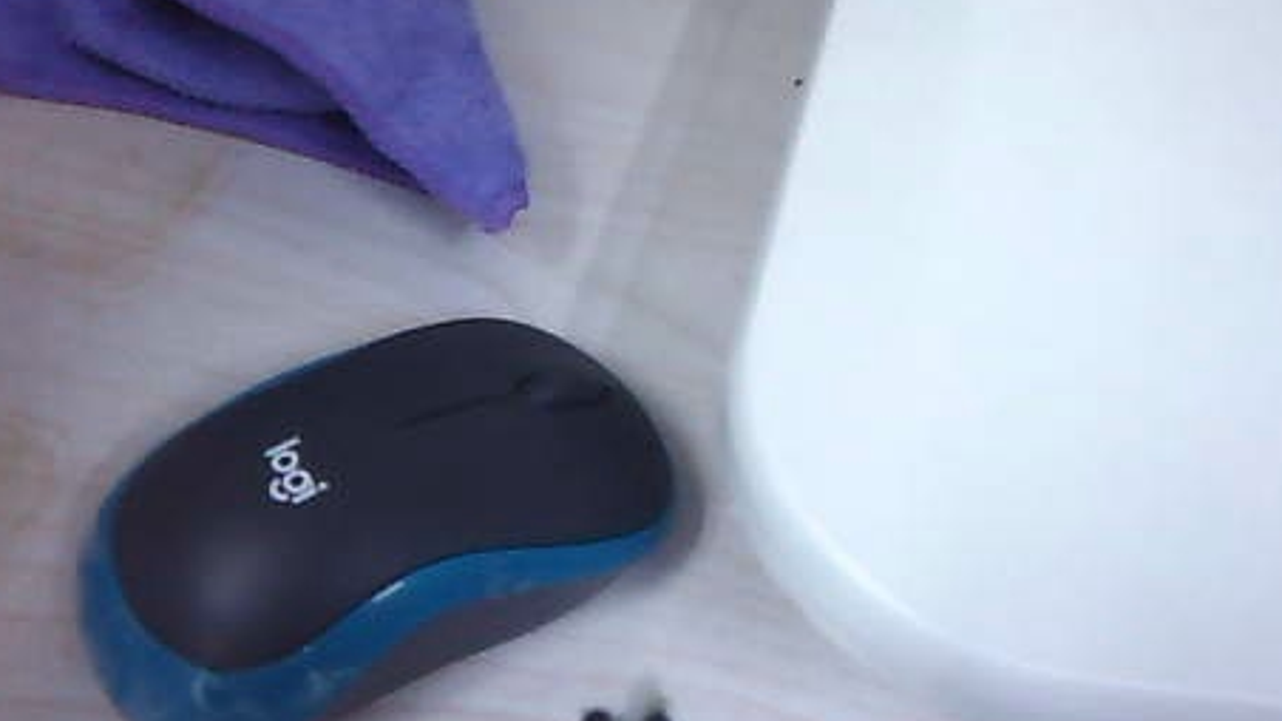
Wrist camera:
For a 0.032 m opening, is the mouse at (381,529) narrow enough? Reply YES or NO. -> NO
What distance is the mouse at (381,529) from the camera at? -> The camera is 0.198 m from the mouse at (381,529).
